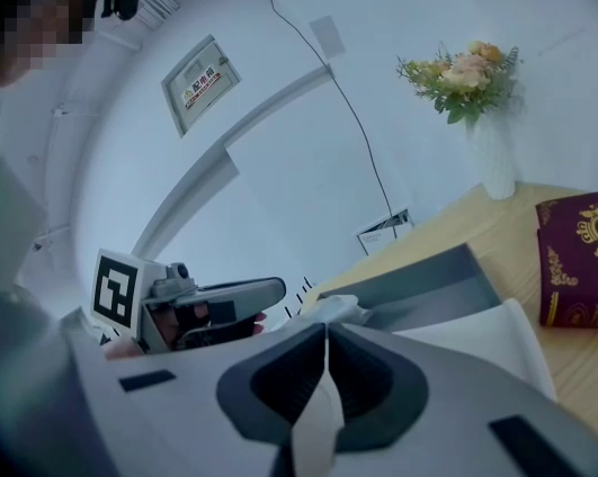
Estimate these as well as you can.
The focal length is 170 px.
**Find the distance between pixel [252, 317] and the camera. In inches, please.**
6.6 in

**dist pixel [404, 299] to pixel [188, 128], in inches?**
50.1 in

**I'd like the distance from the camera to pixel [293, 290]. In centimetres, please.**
106.9 cm

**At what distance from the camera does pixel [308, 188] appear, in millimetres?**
809 mm

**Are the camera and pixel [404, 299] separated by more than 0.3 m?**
No

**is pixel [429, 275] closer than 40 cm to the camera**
Yes

